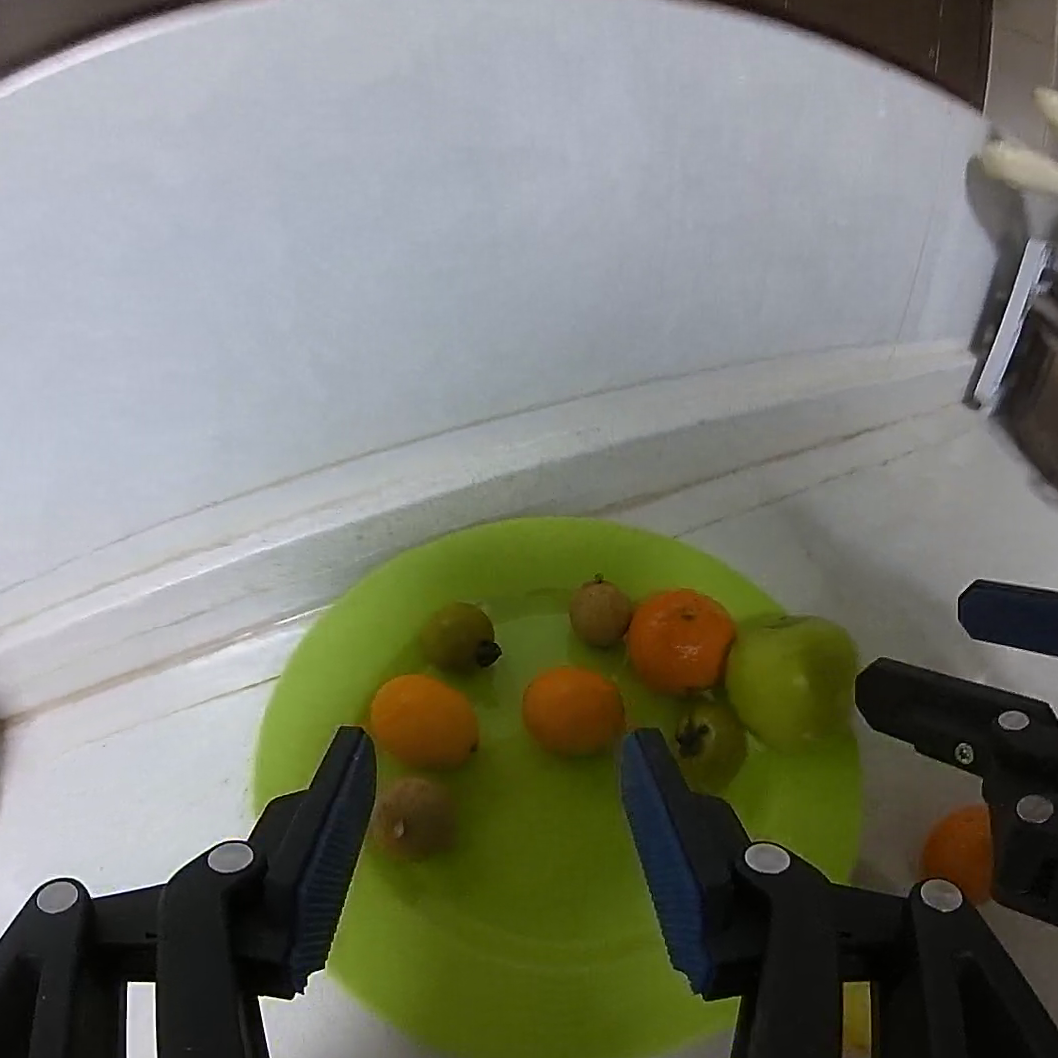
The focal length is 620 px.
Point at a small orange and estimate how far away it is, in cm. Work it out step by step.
Location: (418, 721)
Edges: (374, 695), (474, 750)
Apparent size = √((474 − 374)² + (750 − 695)²) = 114 px
Physical size ≈ 3.9 cm
Depth = focal length × physical size / apparent size = 620 × 3.9 / 114 = 21.2 cm
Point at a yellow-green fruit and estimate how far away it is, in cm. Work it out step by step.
Location: (457, 635)
Edges: (422, 649), (493, 627)
Apparent size = √((493 − 422)² + (649 − 627)²) = 74 px
Physical size ≈ 2.8 cm
Depth = focal length × physical size / apparent size = 620 × 2.8 / 74 = 23.5 cm
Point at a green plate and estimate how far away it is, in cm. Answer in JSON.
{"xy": [518, 947], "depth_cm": 17.0}
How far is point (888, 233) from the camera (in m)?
0.263
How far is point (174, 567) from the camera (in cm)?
23.2
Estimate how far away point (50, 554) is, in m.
0.207
